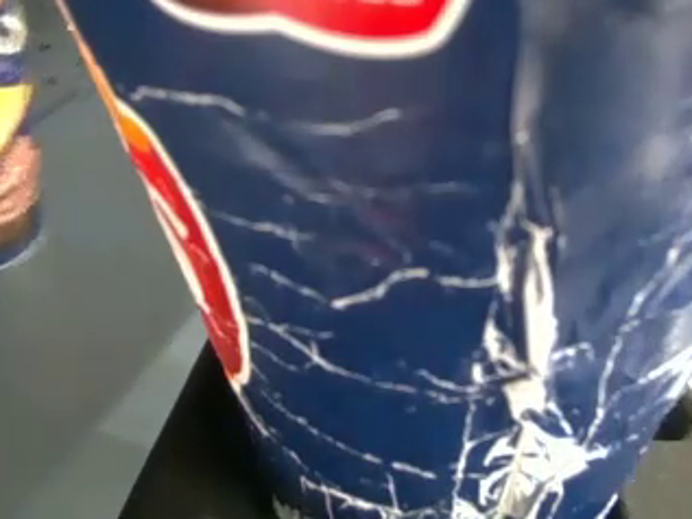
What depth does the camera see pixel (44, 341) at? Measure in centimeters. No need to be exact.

~32 cm.

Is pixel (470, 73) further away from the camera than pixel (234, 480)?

No.

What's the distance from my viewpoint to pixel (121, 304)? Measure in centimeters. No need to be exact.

~35 cm.

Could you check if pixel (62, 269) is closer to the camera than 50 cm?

Yes.

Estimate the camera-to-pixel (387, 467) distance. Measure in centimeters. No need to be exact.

~6 cm.

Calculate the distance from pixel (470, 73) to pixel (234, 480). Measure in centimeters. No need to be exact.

~6 cm.

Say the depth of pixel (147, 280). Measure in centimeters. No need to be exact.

~36 cm.

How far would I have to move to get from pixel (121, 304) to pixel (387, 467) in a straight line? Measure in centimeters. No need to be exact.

~31 cm.

